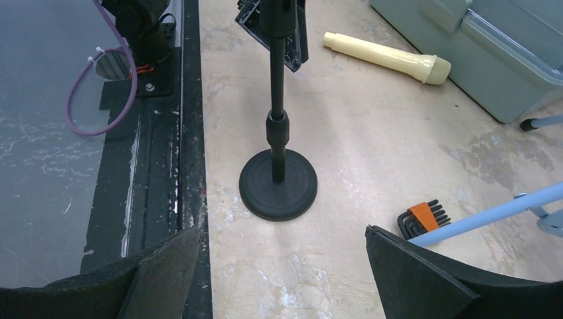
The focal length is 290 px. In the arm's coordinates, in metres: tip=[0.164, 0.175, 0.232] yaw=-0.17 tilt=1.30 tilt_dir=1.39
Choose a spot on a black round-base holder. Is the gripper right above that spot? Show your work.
Black round-base holder: pixel (278, 202)
Where the gripper would land: (279, 297)
Error right in the image ≈ -0.001 m
Error up in the image ≈ 0.112 m
Image right, in the arm's axes = (cos(yaw), sin(yaw)) = (cos(-0.17), sin(-0.17)) = (0.986, -0.169)
Image up, in the arm's axes = (-sin(yaw), cos(yaw)) = (0.169, 0.986)
Move = error right · image right + error up · image up = -0.001 · (0.986, -0.169) + 0.112 · (0.169, 0.986) = (0.018, 0.111) m
Target = tip + move = (0.164, 0.175) + (0.018, 0.111) = (0.182, 0.286) m
Length of the move = √(0.018² + 0.111²) = 0.112 m
Lined up (within 0.02 m)? 0.112 ≥ 0.02, so no
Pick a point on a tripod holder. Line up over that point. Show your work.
Tripod holder: pixel (278, 175)
Where the gripper would land: (279, 297)
Error right in the image ≈ -0.001 m
Error up in the image ≈ 0.141 m
Image right, in the arm's axes = (cos(yaw), sin(yaw)) = (cos(-0.17), sin(-0.17)) = (0.986, -0.169)
Image up, in the arm's axes = (-sin(yaw), cos(yaw)) = (0.169, 0.986)
Move = error right · image right + error up · image up = -0.001 · (0.986, -0.169) + 0.141 · (0.169, 0.986) = (0.023, 0.139) m
Target = tip + move = (0.164, 0.175) + (0.023, 0.139) = (0.187, 0.314) m
Length of the move = √(0.023² + 0.139²) = 0.141 m
Already lined up (within 0.02 m)? 0.141 ≥ 0.02, so no
